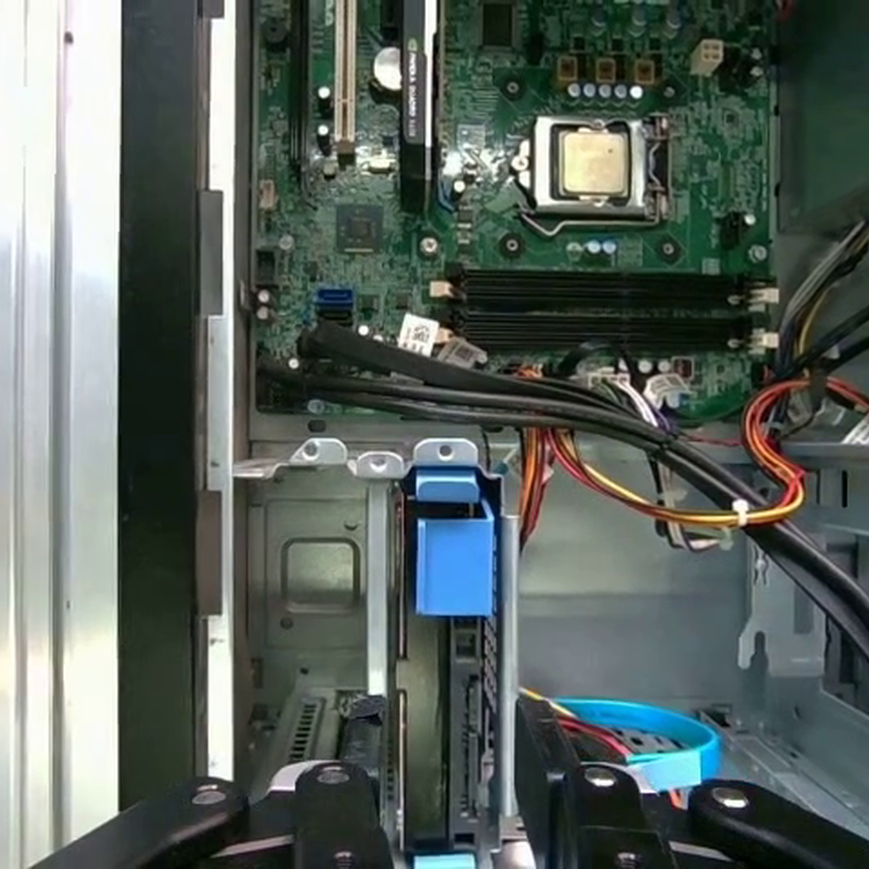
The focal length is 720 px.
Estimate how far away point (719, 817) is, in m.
0.096
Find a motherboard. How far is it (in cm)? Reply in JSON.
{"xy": [506, 185], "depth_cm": 33.3}
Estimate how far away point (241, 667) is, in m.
0.304
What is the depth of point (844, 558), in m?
0.345
